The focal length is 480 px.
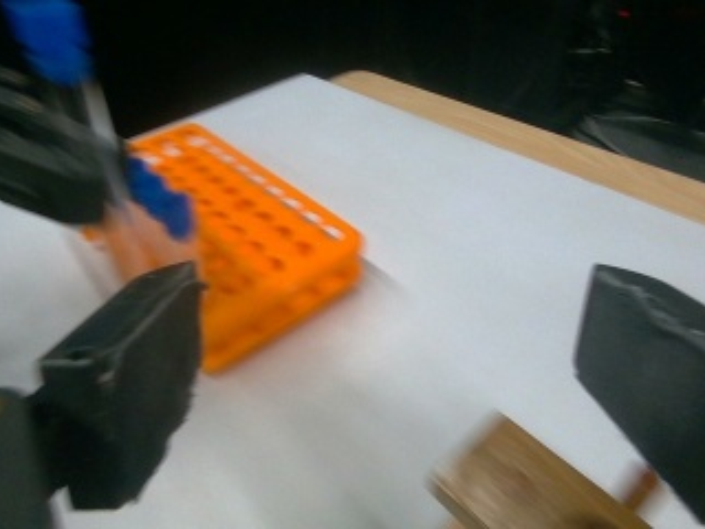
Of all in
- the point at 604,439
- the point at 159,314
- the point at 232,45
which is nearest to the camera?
the point at 159,314

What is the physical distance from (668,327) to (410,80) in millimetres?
1765

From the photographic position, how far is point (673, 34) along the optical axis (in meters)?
1.609

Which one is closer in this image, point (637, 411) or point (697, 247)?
point (637, 411)

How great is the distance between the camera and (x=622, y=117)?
6.012 ft

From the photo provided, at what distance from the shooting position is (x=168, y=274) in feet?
0.277

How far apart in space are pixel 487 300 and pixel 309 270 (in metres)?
0.122

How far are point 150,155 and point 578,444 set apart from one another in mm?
373

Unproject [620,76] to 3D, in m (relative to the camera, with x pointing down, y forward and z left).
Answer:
(-0.742, 1.897, -1.052)

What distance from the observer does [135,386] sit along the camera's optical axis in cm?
6.6

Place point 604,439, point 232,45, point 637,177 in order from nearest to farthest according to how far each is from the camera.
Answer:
point 604,439 < point 637,177 < point 232,45

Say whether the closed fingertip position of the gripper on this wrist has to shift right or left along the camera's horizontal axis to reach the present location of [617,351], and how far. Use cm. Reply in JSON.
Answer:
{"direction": "right", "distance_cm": 4.0}

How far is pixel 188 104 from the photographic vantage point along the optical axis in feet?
3.947

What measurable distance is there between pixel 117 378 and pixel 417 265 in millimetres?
295

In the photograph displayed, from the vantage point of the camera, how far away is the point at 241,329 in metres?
0.265

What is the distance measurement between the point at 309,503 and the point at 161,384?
0.584ft

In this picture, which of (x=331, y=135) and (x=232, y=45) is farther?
(x=232, y=45)

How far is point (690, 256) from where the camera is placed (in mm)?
337

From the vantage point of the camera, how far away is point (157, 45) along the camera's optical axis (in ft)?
3.560

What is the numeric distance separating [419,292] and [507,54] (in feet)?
4.559

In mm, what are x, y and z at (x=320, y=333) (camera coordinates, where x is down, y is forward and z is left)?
(44, 303, 20)

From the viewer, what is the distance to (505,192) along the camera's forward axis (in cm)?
40.8

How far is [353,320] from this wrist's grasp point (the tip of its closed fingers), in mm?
200

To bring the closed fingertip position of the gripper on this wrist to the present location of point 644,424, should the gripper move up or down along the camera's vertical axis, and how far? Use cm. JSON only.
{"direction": "down", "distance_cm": 2.0}

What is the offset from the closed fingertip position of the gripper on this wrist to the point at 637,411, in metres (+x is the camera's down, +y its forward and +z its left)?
(0.018, -0.033, -0.041)

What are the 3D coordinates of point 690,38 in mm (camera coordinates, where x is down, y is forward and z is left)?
(-696, 1488, -1039)

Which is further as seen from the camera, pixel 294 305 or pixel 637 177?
pixel 637 177
